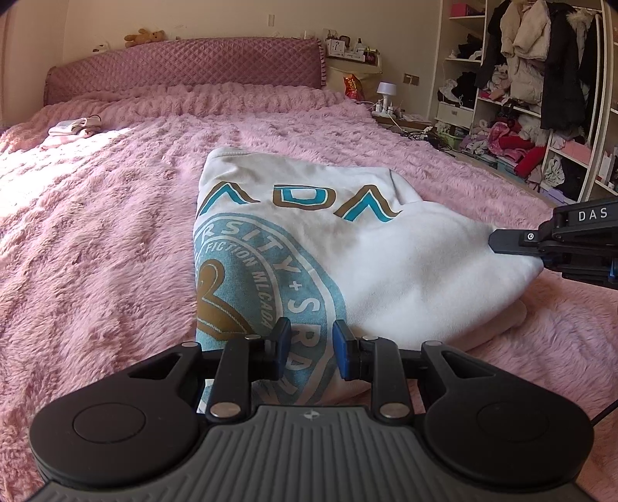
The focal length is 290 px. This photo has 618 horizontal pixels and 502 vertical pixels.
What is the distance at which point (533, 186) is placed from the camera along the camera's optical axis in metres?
1.50

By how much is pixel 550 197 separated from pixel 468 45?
1705mm

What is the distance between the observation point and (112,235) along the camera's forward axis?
25.4 centimetres

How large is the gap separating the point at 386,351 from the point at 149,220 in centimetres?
28.3

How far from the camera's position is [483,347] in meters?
0.17

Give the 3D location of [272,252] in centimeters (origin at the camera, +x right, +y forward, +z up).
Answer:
(-2.5, 19.2, 0.4)

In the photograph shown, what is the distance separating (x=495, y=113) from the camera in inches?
72.53

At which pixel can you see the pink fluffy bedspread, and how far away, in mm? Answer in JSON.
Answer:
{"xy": [96, 231], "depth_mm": 256}

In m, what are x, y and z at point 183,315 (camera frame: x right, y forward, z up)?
(-0.086, 0.180, -0.039)

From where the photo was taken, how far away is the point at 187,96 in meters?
1.26

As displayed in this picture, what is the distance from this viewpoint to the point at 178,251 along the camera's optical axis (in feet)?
0.77

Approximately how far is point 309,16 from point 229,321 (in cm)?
241.2

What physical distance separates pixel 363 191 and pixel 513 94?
2.12 metres

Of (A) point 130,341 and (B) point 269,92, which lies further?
(B) point 269,92

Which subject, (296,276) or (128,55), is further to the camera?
(128,55)

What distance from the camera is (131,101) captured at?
123.1 cm

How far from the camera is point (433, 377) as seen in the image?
0.246 ft

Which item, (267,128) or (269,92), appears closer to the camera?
(267,128)
